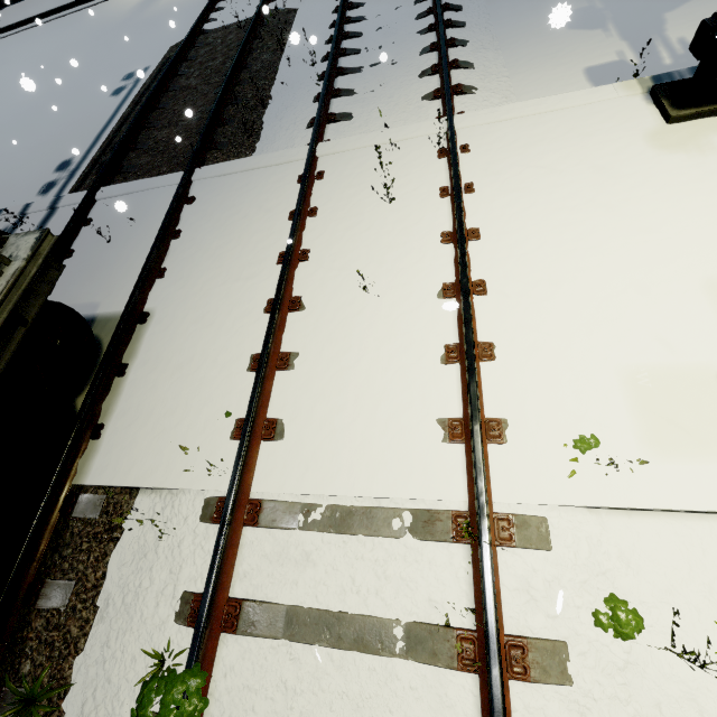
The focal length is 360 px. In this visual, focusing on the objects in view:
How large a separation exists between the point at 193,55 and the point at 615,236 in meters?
11.5

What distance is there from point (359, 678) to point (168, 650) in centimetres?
155

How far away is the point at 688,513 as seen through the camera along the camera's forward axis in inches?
102

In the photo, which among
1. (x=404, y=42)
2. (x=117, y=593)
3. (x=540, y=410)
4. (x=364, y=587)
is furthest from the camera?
(x=404, y=42)

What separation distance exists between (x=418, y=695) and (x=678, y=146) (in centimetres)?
588

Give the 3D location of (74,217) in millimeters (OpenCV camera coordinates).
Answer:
(-4954, -2453, 6254)

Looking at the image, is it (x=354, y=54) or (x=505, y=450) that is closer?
(x=505, y=450)

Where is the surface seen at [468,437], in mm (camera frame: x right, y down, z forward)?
(932, 667, 3027)

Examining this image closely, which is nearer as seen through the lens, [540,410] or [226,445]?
[540,410]

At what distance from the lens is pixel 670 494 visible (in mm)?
2549

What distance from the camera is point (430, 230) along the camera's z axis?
431cm

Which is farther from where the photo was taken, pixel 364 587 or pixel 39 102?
pixel 39 102

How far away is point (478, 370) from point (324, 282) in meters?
2.09

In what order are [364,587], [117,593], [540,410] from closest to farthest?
1. [364,587]
2. [540,410]
3. [117,593]

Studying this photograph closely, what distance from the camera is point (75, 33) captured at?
1446 cm

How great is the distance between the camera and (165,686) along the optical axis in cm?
236

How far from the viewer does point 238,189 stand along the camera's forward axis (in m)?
5.73

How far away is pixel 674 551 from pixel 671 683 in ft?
2.54

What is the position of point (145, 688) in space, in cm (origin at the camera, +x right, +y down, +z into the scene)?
(-146, 226, 246)

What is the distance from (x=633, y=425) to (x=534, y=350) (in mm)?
940

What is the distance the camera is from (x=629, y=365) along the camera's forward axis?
9.93ft

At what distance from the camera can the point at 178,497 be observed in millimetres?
3520

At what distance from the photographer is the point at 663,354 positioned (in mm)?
3014
